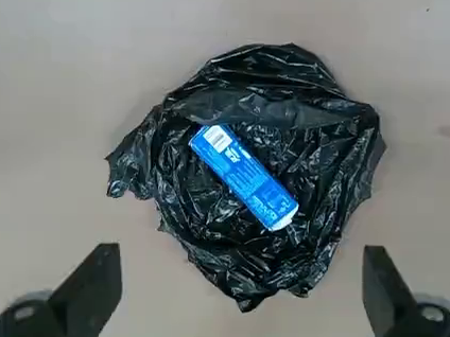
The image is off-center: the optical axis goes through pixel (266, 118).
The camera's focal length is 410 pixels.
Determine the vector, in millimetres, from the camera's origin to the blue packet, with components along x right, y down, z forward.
(-70, 35, 576)
